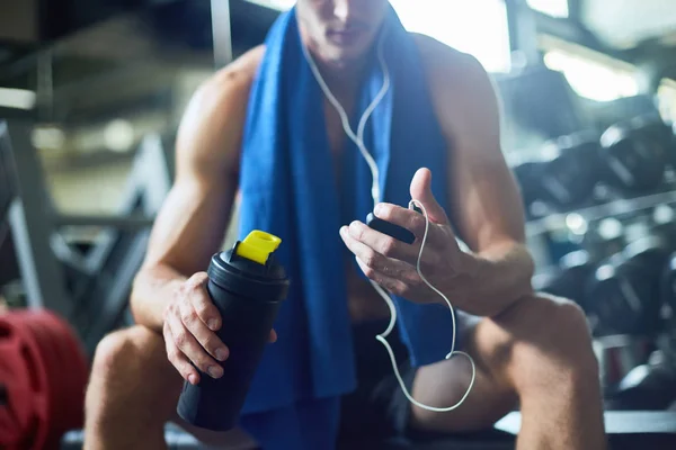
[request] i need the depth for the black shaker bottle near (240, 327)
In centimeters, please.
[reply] Maybe 114.4 cm.
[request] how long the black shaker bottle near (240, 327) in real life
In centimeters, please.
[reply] Maybe 21.5 cm.
